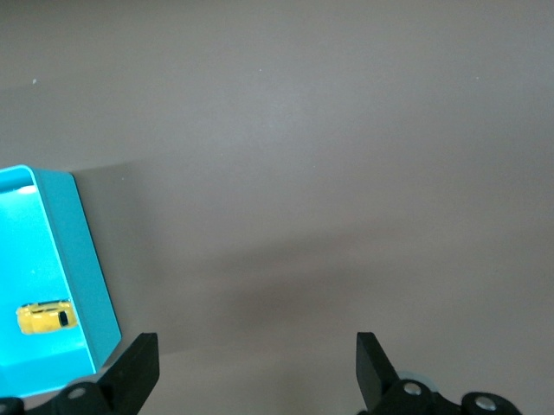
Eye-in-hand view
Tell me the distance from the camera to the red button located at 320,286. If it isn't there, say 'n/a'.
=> n/a
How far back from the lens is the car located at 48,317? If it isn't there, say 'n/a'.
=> about 20.8 in
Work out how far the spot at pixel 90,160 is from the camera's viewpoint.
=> about 21.0 in
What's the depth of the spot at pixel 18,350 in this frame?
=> about 22.6 in
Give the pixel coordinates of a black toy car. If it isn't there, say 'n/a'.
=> n/a
